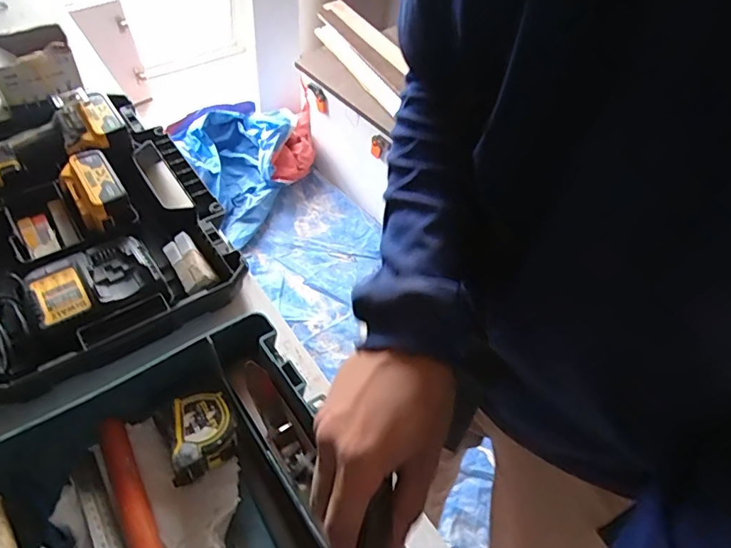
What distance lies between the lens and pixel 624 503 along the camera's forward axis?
19.72 inches

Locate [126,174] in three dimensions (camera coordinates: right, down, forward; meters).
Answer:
(-0.336, -0.140, 0.681)

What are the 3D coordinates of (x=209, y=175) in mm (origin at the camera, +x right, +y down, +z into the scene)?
(-558, -351, 1764)

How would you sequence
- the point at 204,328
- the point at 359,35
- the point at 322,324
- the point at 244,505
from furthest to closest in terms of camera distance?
the point at 359,35, the point at 322,324, the point at 204,328, the point at 244,505

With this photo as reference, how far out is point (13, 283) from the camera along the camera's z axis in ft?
1.933

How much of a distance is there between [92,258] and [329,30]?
1409mm

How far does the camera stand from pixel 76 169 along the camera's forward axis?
65.0cm

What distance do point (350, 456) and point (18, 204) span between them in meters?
0.627

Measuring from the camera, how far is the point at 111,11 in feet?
6.413

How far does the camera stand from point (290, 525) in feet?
1.720

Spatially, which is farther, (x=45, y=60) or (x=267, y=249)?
(x=267, y=249)

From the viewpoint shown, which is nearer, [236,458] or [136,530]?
[136,530]

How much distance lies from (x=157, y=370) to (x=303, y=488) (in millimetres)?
189

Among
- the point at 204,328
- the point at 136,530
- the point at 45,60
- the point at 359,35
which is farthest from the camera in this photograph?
the point at 359,35

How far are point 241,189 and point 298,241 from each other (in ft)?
0.953

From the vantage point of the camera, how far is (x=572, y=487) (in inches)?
21.20

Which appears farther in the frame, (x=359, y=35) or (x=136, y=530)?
(x=359, y=35)

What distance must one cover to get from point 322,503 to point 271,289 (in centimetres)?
135.9

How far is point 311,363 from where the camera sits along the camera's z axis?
0.639m

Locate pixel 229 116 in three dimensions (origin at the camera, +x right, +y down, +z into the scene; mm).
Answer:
(-531, -615, 1922)

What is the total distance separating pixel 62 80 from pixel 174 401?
0.618 metres

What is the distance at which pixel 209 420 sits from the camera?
1.704 ft

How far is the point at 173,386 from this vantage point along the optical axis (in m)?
0.533
